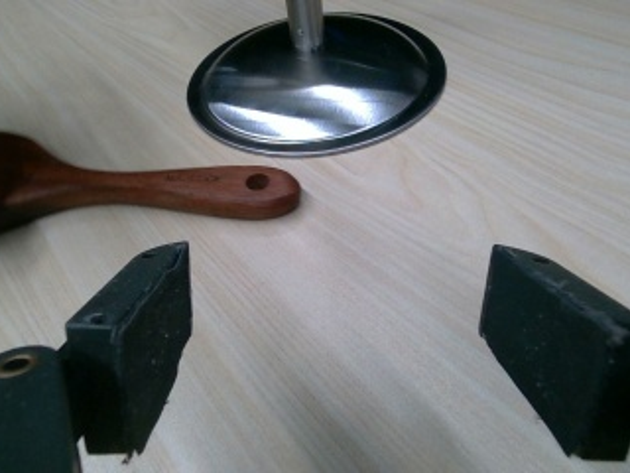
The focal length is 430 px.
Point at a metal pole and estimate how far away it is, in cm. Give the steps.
Position in the image: (306, 40)
Opposite edges: (290, 25), (321, 25)
Size in pixels = 321 - 290 = 31 px
Actual size ≈ 1.7 cm
Depth = focal length · actual size / size in pixels = 430 · 1.7 / 31 = 23.6 cm
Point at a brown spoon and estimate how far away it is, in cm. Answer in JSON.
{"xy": [24, 186], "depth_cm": 19.4}
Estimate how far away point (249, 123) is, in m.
0.222
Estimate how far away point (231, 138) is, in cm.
21.7
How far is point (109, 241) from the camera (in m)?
0.185
